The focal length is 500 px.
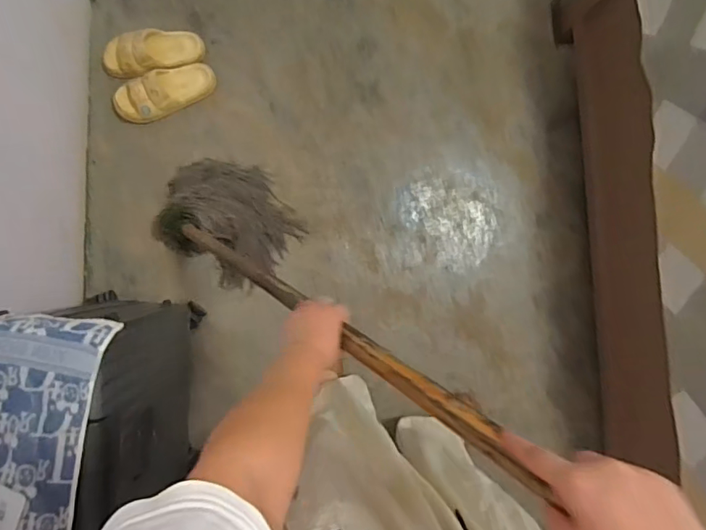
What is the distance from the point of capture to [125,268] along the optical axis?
1.263 metres

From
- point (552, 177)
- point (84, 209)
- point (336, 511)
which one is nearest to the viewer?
point (336, 511)

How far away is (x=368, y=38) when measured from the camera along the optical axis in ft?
4.333

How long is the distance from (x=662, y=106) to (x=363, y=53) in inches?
27.00

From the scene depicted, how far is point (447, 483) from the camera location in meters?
0.880

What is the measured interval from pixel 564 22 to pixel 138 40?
1105 millimetres

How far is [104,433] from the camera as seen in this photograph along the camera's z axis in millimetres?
670

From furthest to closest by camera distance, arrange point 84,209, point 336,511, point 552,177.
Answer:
point 552,177, point 84,209, point 336,511

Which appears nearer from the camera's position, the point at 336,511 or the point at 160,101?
the point at 336,511

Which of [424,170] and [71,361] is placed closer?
[71,361]

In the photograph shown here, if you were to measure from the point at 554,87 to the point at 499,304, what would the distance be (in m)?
0.587

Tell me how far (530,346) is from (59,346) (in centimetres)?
109.1

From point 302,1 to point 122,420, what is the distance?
1.129 m

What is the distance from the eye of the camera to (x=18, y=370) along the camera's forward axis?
2.027ft

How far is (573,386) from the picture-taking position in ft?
4.364

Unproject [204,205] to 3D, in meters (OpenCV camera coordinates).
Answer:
(-0.370, -0.148, 1.197)

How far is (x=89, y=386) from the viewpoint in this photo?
2.088 ft

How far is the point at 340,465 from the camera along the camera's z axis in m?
0.712

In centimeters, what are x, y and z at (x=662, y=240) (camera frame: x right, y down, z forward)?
(60.7, -5.5, 107.4)

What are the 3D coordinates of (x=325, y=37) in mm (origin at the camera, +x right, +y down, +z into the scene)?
(-78, -617, 1310)

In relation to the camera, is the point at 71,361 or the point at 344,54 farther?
the point at 344,54

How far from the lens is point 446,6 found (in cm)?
133.9

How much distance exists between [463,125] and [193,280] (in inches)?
32.16
